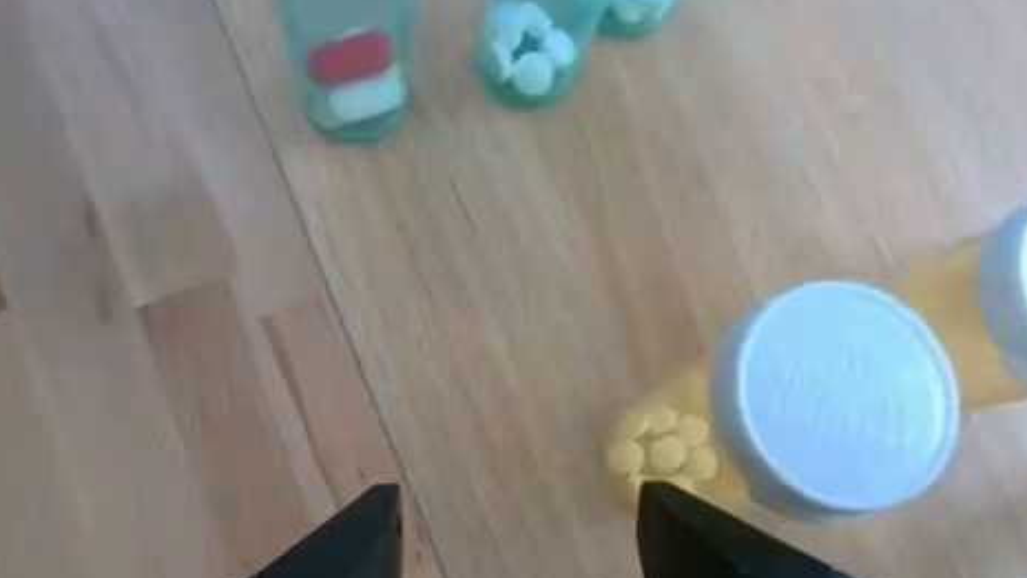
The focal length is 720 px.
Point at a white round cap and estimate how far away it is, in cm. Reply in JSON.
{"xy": [835, 397], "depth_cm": 7.8}
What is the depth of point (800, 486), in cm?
7.6
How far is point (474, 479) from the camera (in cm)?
13.5
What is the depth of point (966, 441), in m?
0.145
